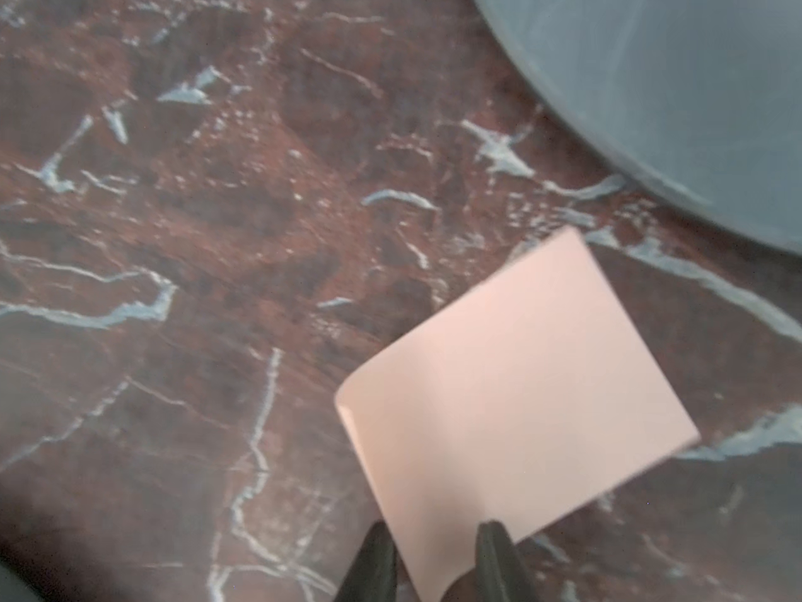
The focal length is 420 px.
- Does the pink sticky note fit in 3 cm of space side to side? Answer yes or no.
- No
